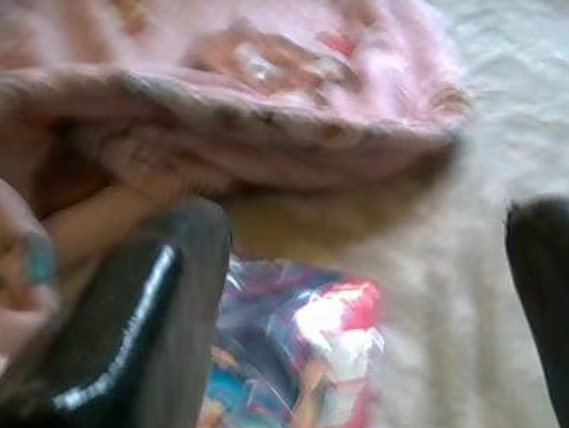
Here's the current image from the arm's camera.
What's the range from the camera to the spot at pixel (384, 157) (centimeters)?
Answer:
53.1
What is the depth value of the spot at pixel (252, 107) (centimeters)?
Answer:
45.8
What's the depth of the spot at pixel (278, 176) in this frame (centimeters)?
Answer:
50.8
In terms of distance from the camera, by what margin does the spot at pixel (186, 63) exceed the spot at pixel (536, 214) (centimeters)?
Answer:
58.7
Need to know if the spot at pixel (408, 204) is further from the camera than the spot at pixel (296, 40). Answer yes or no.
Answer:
No.
